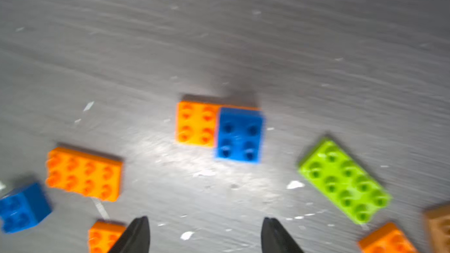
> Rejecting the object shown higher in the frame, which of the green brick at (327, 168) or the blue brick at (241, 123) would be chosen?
The green brick
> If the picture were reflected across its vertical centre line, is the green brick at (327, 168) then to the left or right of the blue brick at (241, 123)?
Left
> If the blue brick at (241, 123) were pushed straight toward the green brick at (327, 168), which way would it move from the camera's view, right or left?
Right
